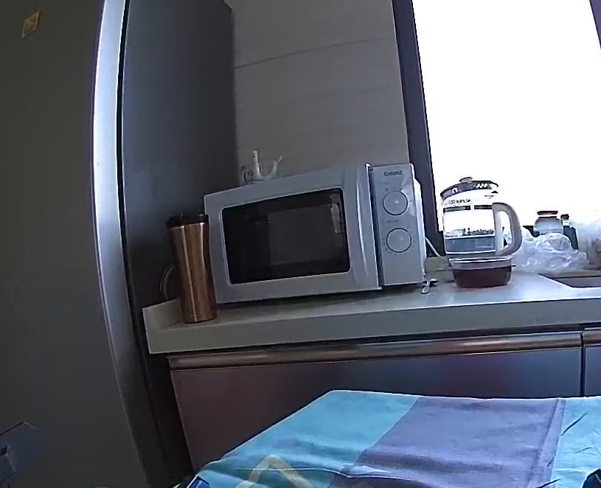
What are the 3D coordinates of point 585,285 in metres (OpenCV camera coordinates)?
(0.664, 0.072, 0.915)

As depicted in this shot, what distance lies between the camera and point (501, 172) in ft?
4.184

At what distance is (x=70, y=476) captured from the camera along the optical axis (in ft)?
2.548

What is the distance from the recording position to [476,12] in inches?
50.91

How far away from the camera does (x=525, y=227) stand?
1.157 m

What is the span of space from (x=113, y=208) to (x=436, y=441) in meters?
0.671

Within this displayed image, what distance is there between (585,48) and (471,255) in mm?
881

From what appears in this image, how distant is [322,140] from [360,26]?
1.252ft

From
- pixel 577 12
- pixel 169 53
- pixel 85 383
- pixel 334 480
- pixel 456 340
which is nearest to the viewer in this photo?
pixel 334 480

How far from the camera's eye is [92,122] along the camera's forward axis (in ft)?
2.422

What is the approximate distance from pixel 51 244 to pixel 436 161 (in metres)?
1.071

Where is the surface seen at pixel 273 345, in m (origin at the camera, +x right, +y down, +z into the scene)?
(-0.046, 0.166, 0.741)

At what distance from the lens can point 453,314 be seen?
0.649 meters

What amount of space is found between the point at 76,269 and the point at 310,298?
18.53 inches

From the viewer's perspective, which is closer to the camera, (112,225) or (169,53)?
(112,225)

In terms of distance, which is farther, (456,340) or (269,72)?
(269,72)

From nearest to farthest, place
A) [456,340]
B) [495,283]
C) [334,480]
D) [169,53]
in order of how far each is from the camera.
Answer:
1. [334,480]
2. [456,340]
3. [495,283]
4. [169,53]

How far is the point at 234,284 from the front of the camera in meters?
0.974

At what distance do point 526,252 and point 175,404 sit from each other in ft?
2.931

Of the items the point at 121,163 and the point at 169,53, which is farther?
the point at 169,53

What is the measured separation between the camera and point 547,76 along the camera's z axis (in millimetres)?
1229

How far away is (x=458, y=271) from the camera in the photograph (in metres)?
0.892

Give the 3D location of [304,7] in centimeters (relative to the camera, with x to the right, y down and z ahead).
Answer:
(-2.4, -75.8, 130.8)
